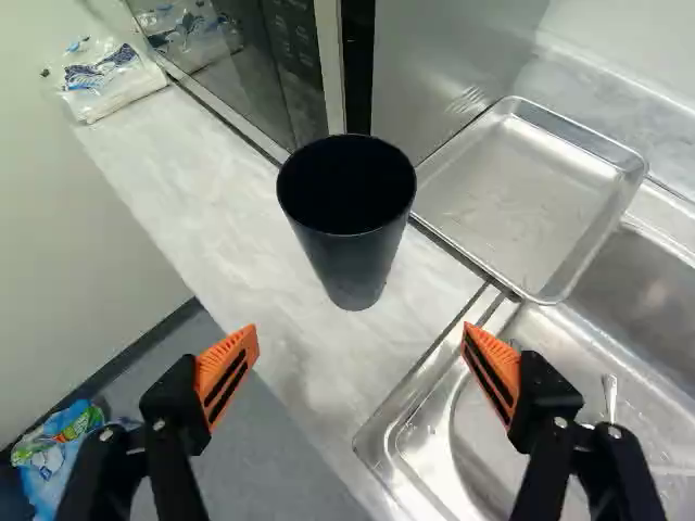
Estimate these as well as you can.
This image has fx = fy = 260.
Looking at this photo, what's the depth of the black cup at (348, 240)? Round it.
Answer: The estimated depth of the black cup at (348, 240) from the camera is 6 inches.
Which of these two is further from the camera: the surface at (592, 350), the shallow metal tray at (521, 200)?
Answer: Looking at the surface at (592, 350) and the shallow metal tray at (521, 200), the one further back is the surface at (592, 350).
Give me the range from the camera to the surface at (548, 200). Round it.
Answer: The camera sees the surface at (548, 200) at a depth of 14 inches.
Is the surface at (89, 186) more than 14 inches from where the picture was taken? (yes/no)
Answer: Yes
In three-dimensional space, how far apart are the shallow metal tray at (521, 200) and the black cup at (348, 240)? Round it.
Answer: The black cup at (348, 240) lies at a distance from the shallow metal tray at (521, 200) of about 13 inches.
